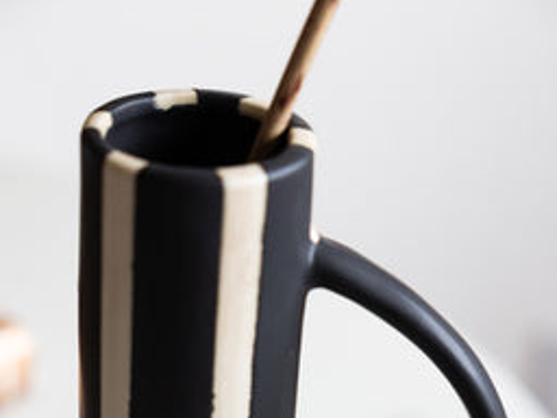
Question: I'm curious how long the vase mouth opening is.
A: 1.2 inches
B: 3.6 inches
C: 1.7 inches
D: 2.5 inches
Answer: D

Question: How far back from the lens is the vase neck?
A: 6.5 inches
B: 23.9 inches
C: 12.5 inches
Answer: B

